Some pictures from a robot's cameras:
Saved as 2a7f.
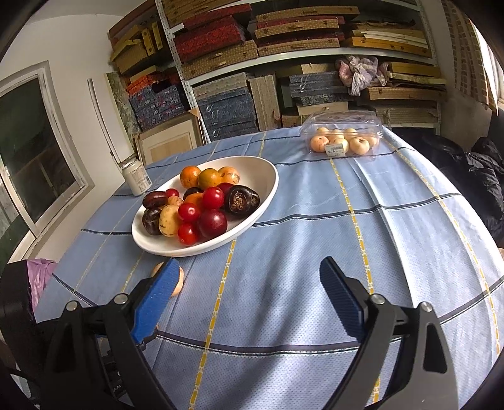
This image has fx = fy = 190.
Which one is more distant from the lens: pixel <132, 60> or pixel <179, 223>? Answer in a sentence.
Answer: Between pixel <132, 60> and pixel <179, 223>, the one lying at greater depth is pixel <132, 60>.
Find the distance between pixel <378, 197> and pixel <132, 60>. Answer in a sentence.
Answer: Going straight from pixel <378, 197> to pixel <132, 60> covers 186.2 cm.
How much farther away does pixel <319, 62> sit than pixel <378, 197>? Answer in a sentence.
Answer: How much farther pixel <319, 62> is than pixel <378, 197> from the camera: 75.8 cm.
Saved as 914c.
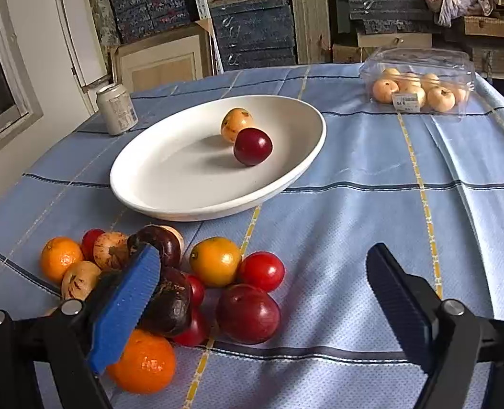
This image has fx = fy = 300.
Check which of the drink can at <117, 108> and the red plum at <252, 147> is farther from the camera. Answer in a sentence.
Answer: Of the drink can at <117, 108> and the red plum at <252, 147>, the camera is farther from the drink can.
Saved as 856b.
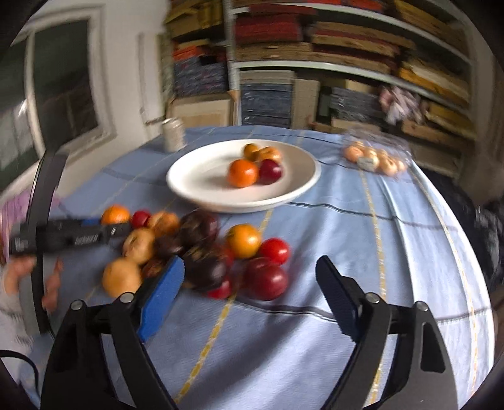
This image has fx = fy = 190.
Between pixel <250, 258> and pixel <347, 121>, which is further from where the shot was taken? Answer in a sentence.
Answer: Between pixel <347, 121> and pixel <250, 258>, the object deeper in the scene is pixel <347, 121>.
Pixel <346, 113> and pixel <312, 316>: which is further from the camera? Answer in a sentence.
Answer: From the camera's viewpoint, the farther of pixel <346, 113> and pixel <312, 316> is pixel <346, 113>.
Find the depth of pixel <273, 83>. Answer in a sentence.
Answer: Pixel <273, 83> is at a depth of 115.0 cm.
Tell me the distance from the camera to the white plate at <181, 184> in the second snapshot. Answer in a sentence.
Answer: From where the picture was taken, the white plate at <181, 184> in the second snapshot is about 32.9 cm away.
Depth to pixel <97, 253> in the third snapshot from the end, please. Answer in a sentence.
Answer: Along the camera's viewing axis, pixel <97, 253> in the third snapshot from the end is 31.2 cm out.
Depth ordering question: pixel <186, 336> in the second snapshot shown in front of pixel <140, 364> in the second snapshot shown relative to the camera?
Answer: no
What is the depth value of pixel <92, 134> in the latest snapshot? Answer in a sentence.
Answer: From where the picture was taken, pixel <92, 134> in the latest snapshot is about 99.4 cm away.
